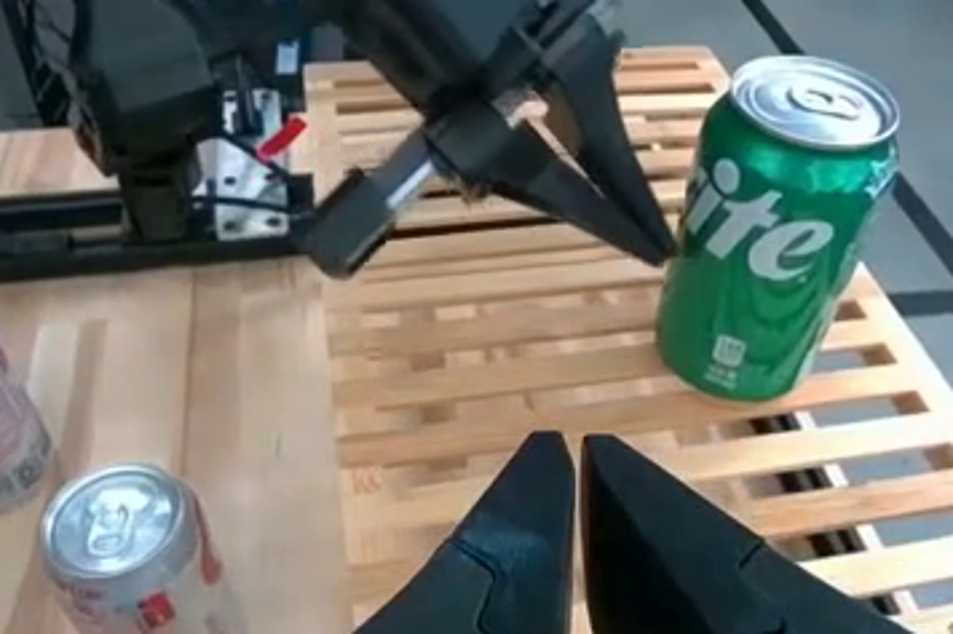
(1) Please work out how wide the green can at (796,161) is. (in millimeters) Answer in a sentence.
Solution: Measured across, the green can at (796,161) comes to 62mm.
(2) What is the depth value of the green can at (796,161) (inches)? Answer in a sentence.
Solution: In camera coordinates, the green can at (796,161) has a depth of 10.6in.
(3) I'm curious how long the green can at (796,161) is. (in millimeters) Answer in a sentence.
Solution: The longest visible dimension of the green can at (796,161) is 127mm.
